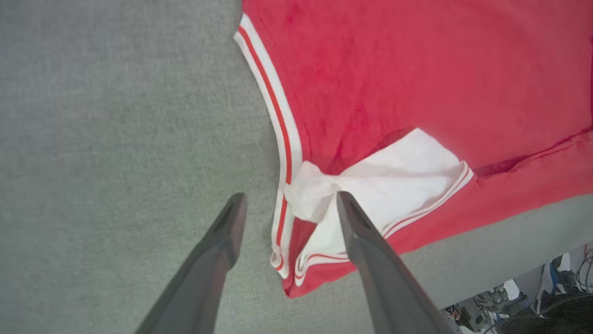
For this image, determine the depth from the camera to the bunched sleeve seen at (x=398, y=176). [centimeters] 15.8 centimeters
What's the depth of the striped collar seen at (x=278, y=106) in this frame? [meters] 0.149 meters
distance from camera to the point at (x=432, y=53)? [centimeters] 17.0 centimeters
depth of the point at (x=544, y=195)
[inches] 8.8 inches
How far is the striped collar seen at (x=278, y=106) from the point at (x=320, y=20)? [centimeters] 6.4 centimeters
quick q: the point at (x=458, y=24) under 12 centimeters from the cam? No
